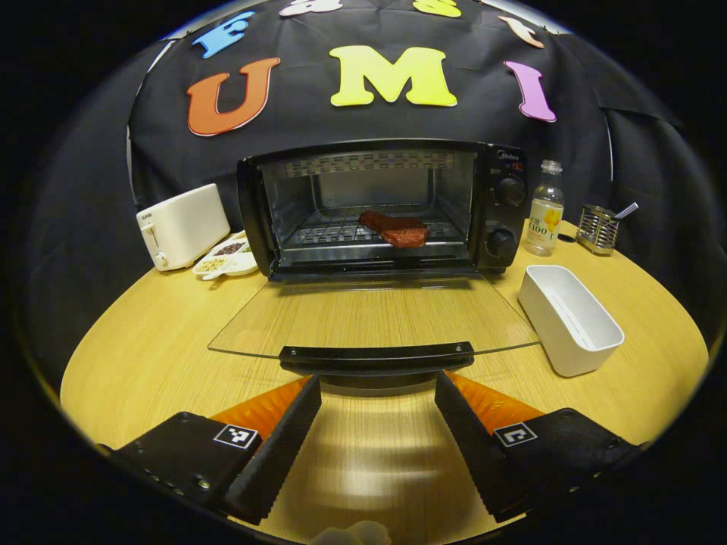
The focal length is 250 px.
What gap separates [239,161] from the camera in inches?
8.67

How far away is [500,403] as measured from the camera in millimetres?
88

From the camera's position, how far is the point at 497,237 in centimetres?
24.7

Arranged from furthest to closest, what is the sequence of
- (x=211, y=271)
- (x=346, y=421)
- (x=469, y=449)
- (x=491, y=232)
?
1. (x=211, y=271)
2. (x=491, y=232)
3. (x=346, y=421)
4. (x=469, y=449)

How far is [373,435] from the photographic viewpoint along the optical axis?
135 millimetres

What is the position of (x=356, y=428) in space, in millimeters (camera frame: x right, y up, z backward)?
(-7, -128, -142)

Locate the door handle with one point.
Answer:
(377, 355)

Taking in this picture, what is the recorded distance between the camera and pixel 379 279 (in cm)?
30.9

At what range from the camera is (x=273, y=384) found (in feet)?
0.604

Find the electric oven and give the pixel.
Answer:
(382, 208)

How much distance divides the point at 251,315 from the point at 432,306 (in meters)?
0.222

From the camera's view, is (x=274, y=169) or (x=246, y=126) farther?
(x=246, y=126)

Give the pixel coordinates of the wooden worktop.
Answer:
(148, 355)

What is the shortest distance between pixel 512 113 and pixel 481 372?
758 millimetres

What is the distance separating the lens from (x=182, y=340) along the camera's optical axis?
0.234m

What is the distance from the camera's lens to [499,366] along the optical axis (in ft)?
0.577

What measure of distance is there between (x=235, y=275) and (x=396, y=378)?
1.061 ft

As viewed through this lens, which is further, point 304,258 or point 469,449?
point 304,258

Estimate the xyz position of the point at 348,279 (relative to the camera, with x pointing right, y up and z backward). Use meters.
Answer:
(-0.019, -0.011, -0.313)

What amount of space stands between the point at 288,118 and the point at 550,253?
683mm
